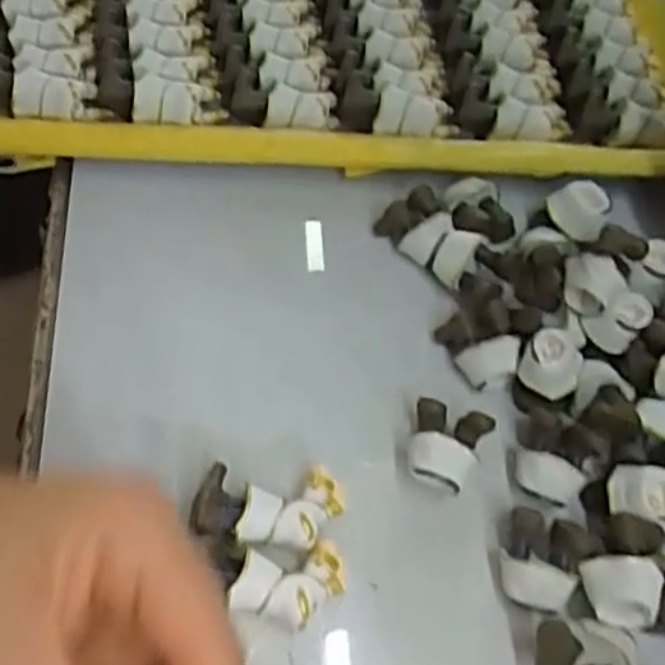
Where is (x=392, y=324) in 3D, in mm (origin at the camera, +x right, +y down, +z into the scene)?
(22, -3, 321)

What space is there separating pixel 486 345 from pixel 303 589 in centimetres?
10.4

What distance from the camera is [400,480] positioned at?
29.1 centimetres

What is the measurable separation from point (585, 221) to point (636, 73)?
0.09 meters

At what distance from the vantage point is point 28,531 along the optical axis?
195 mm

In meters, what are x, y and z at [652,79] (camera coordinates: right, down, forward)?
(0.137, -0.110, 0.371)

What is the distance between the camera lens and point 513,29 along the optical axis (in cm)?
36.9

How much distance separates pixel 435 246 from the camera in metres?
0.32

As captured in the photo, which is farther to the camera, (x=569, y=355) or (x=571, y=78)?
(x=571, y=78)

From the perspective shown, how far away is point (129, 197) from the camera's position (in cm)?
32.6

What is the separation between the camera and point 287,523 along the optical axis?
0.851ft

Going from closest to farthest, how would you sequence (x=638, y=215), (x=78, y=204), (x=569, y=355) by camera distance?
(x=569, y=355)
(x=78, y=204)
(x=638, y=215)

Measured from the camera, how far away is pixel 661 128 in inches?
13.92

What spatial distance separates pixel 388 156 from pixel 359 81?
34 mm

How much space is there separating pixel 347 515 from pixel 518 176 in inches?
6.02

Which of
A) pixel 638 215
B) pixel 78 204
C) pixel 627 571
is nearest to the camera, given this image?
pixel 627 571

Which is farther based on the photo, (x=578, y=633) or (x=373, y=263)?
(x=373, y=263)

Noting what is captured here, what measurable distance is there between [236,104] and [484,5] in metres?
0.12

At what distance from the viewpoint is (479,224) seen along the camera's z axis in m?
0.32

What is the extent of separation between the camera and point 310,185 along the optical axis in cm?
33.7

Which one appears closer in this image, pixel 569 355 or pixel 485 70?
pixel 569 355

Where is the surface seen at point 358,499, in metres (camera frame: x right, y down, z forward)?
(0.008, 0.055, 0.285)

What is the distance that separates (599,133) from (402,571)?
19.9 cm
